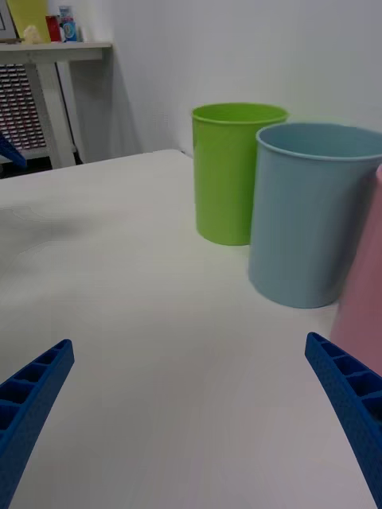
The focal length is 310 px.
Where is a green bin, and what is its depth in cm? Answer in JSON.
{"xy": [224, 145], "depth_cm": 47.8}
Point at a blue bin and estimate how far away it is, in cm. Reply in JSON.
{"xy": [310, 203], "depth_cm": 35.7}
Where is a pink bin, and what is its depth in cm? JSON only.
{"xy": [358, 322], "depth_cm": 32.2}
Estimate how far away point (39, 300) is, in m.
0.485
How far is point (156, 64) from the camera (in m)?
1.029
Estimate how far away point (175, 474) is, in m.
0.286
